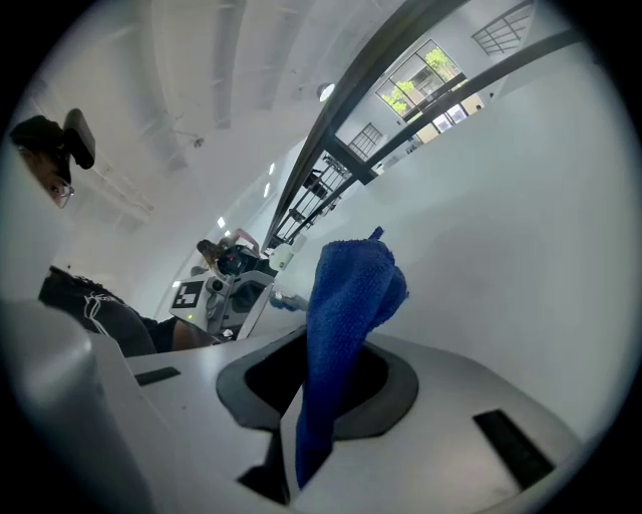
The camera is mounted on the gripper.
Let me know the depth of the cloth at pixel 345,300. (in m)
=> Around 0.086 metres.
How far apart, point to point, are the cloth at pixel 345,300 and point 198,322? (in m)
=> Around 0.223 metres.
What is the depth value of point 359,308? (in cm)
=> Around 8.4 centimetres.
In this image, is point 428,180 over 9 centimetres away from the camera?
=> Yes.
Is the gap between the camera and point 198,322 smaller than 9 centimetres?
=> No.
